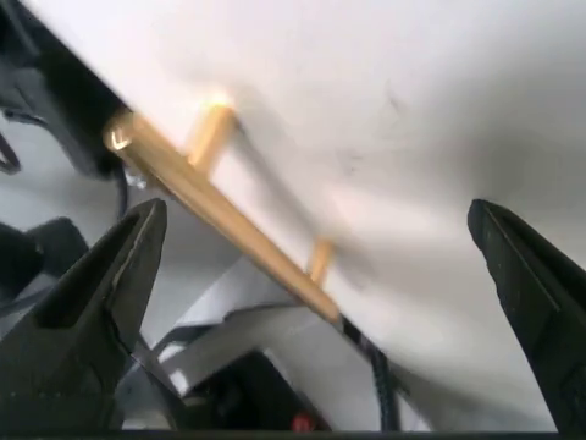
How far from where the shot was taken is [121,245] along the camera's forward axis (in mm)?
100

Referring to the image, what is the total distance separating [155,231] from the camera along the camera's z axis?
11.5 centimetres

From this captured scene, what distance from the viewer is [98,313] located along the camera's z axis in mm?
82

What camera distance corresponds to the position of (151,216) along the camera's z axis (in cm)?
11.3

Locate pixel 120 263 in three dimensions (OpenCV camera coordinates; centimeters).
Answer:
(-4.1, 1.0, 9.4)

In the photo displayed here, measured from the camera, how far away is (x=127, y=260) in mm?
96

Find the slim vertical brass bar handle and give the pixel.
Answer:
[221,214]

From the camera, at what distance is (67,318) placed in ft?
0.266

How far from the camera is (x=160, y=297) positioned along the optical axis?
965mm

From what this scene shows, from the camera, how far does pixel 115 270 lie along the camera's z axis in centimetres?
9.2

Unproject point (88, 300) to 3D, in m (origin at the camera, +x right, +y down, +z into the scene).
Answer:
(-0.044, 0.017, 0.086)
